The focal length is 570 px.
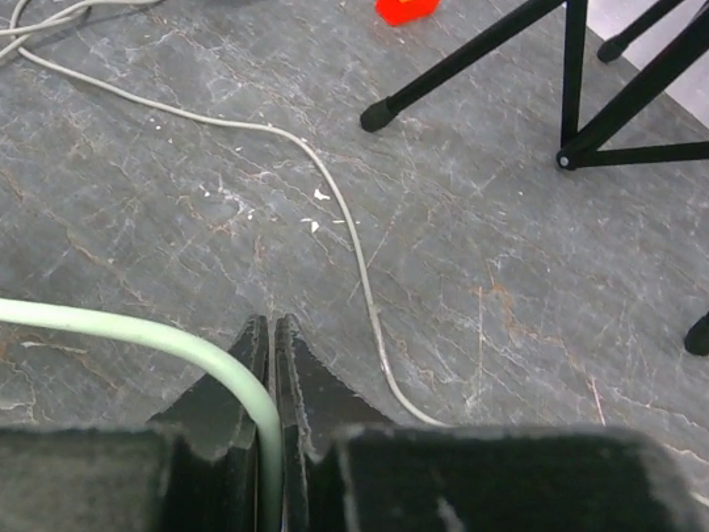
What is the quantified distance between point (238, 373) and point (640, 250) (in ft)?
1.387

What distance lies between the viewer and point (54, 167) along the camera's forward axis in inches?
13.04

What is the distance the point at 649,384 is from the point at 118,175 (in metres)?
0.368

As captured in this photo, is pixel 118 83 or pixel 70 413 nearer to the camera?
pixel 70 413

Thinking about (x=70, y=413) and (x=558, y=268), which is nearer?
(x=70, y=413)

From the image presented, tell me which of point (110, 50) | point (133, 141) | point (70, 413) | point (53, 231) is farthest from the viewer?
point (110, 50)

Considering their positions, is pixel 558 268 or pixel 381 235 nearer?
pixel 381 235

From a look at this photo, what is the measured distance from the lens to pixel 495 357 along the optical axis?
368mm

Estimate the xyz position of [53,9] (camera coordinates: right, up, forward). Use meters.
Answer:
(-0.219, 0.187, 0.385)

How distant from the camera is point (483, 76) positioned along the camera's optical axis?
486 mm

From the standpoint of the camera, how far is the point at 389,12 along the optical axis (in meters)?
0.476

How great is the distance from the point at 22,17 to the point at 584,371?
0.453 metres

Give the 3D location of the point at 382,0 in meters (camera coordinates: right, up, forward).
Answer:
(0.022, 0.221, 0.476)

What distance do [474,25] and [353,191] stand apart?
0.747 ft

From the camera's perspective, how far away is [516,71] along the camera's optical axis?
502 mm

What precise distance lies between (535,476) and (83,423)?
0.291 m

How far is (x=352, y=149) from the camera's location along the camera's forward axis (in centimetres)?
40.9

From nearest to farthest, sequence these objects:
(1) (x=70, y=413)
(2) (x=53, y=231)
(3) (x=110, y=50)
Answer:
(1) (x=70, y=413), (2) (x=53, y=231), (3) (x=110, y=50)

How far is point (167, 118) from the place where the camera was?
372 mm

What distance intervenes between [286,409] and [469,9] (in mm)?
516

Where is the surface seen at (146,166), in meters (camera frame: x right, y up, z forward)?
(-0.135, 0.065, 0.352)

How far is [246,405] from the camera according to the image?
0.086 metres

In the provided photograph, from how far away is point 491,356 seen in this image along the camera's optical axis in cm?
36.8
